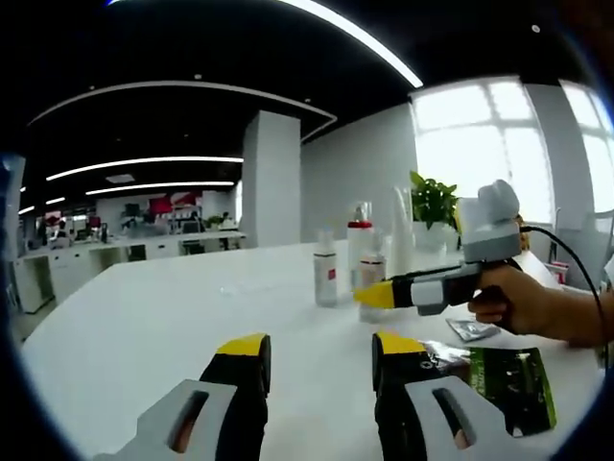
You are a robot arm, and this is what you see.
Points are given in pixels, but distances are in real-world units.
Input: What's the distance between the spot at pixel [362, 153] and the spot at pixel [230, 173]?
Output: Around 3.52 m.
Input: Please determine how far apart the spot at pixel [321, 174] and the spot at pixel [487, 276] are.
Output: Around 3.72 m.
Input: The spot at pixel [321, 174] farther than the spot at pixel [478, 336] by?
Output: Around 3.46 m.
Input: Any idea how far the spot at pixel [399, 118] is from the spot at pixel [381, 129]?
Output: Around 0.34 m.
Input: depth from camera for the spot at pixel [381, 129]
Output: Around 2.50 m.
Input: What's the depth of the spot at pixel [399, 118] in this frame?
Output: Around 2.24 m.
